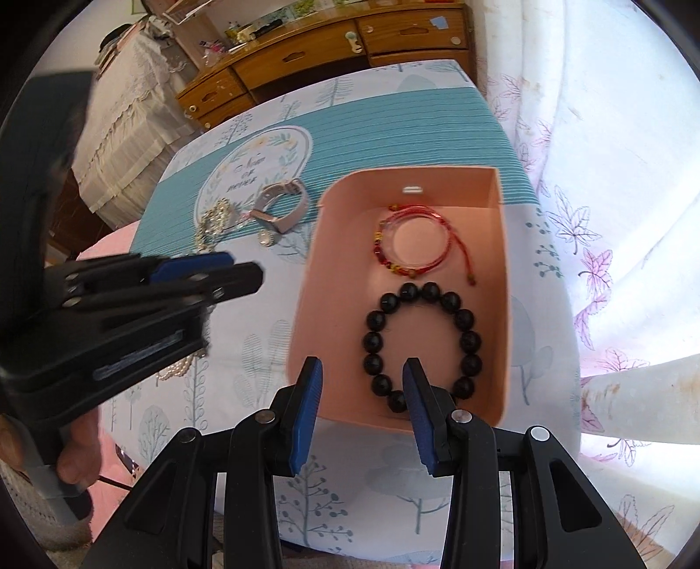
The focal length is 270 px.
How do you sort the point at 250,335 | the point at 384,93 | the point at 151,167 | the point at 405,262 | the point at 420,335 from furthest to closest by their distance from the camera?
the point at 151,167 → the point at 384,93 → the point at 250,335 → the point at 405,262 → the point at 420,335

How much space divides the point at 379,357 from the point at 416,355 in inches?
1.00

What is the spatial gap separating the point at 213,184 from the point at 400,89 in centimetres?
32.2

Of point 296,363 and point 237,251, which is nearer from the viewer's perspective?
point 296,363

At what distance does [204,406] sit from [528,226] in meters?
0.347

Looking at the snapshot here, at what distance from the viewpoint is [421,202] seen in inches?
8.48

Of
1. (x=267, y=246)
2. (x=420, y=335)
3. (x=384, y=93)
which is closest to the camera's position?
(x=420, y=335)

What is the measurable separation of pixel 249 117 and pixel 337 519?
24.76 inches

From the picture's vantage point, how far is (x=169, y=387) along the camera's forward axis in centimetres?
24.6

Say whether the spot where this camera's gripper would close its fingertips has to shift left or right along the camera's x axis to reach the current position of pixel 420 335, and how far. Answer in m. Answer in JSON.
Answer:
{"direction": "right", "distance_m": 0.041}

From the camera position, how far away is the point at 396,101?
0.963ft

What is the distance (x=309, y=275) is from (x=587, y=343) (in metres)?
0.302

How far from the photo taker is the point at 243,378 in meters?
0.220

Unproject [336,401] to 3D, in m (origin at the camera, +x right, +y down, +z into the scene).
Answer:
(-0.017, 0.070, 0.179)

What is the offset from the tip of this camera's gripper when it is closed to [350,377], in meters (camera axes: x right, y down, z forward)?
(-0.009, 0.019, 0.059)

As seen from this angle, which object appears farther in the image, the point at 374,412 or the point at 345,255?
the point at 345,255

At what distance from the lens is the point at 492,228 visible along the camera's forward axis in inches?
7.36

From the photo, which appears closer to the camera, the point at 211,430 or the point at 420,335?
the point at 420,335

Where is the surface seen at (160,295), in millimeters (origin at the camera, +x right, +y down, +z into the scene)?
(-72, -2, 77)

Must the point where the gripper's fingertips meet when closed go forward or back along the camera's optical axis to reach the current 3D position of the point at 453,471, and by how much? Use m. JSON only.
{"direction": "back", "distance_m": 0.068}

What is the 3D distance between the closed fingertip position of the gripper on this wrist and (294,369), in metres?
0.054

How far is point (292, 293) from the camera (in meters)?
0.233

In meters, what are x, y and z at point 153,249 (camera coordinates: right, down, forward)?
(-0.357, -0.089, 0.353)

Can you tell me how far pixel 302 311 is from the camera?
0.562 ft

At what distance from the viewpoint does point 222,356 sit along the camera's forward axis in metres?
0.235

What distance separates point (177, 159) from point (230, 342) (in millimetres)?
547

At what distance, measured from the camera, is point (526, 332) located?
0.166 m
